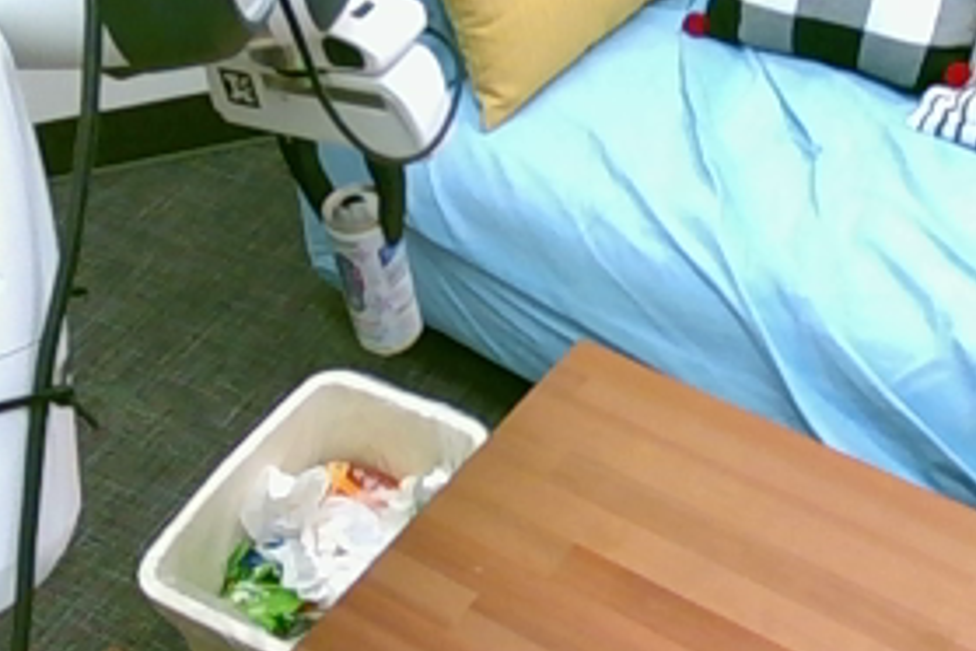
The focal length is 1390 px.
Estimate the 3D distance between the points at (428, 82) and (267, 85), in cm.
13.2
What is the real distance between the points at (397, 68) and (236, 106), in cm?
16.7
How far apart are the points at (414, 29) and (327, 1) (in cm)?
12.7
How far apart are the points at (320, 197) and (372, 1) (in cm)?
19.0
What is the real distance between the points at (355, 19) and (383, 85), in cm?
4.7
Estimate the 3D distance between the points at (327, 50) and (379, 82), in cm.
4.0
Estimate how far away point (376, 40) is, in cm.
92.3
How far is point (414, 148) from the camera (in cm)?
98.0
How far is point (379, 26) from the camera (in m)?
0.931
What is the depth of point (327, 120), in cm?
100.6
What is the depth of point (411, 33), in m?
0.943
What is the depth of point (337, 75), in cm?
95.1
